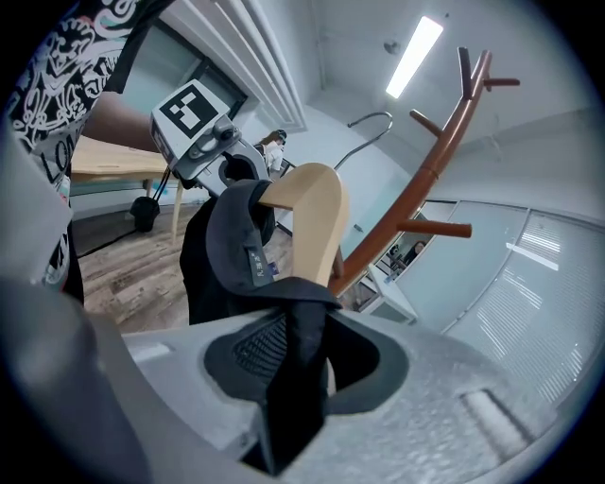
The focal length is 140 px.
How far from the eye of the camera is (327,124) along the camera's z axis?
93.21 inches

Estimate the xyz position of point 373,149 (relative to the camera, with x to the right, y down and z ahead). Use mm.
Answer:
(1337, -1736, 2340)

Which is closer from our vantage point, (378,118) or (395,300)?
(395,300)

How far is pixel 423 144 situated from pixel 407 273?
261.4cm

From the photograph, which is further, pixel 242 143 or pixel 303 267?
pixel 242 143

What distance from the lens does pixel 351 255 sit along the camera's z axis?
0.22 metres

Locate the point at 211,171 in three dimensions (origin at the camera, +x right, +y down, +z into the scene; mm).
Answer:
(-121, -88, 155)

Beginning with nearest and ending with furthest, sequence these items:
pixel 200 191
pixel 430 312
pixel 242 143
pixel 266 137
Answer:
1. pixel 242 143
2. pixel 430 312
3. pixel 266 137
4. pixel 200 191

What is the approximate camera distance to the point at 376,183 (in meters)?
2.50

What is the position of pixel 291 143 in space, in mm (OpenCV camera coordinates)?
(-265, -1972, 2594)

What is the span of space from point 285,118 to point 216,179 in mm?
3216

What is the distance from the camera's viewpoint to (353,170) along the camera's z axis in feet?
8.28

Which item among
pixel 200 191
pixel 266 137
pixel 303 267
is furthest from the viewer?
pixel 200 191

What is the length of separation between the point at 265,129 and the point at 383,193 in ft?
8.34

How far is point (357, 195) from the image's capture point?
2.62 metres

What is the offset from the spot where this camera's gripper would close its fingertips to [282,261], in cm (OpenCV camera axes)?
(-33.7, 28.2, 205.3)

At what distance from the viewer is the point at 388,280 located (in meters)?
1.55

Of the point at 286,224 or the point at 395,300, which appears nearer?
the point at 395,300

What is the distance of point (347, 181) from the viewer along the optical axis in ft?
8.52

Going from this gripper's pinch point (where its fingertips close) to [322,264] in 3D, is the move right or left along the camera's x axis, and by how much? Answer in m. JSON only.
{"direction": "right", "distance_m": 0.021}

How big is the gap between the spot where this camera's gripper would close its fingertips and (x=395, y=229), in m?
0.17

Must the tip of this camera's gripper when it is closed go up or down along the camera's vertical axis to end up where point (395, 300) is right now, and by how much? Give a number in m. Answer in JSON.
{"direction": "down", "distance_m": 0.572}

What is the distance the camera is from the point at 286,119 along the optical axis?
2.39 meters

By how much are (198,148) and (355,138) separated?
309.7 centimetres

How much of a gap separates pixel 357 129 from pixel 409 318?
3.19 meters

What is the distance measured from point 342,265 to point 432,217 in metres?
3.21

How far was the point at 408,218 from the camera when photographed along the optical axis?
0.582 feet
